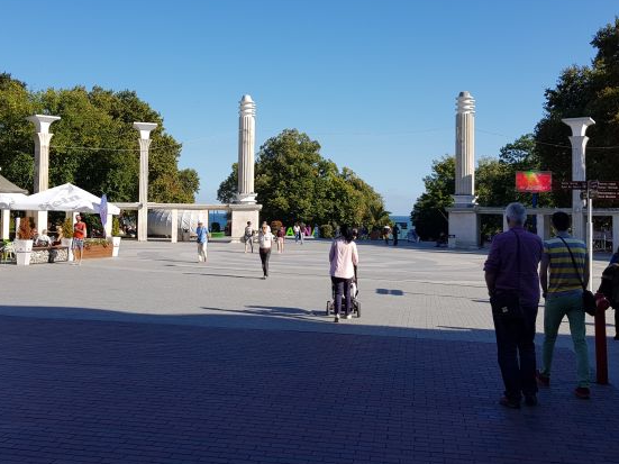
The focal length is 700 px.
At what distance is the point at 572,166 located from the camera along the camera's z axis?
43.5 m

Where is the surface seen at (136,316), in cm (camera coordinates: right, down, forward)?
(-305, 148, 1244)

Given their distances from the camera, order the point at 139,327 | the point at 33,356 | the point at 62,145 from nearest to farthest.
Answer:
the point at 33,356 < the point at 139,327 < the point at 62,145

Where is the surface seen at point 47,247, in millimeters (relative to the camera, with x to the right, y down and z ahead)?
(-9782, 583, 26219)

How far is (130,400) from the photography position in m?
6.72

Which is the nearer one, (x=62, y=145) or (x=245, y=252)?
(x=245, y=252)

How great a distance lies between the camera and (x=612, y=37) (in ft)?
145

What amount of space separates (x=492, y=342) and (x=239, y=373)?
4.26 m

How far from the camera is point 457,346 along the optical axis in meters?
10.1

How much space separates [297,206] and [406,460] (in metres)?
59.2

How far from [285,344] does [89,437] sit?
15.0 feet

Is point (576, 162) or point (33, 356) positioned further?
point (576, 162)

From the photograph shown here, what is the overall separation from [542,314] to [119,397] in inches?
384

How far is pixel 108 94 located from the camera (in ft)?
200

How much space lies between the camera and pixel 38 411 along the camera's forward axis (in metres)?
6.29

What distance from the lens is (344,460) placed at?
17.1 ft

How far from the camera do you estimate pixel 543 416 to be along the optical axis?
21.3ft

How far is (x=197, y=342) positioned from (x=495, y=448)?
5321 mm

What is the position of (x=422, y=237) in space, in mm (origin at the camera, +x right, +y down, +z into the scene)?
(10794, 511, 67360)

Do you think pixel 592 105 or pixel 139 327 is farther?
pixel 592 105

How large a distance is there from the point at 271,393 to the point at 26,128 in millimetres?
48737

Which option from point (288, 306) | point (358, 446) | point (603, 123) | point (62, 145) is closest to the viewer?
point (358, 446)

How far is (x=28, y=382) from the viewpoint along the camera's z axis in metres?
7.37
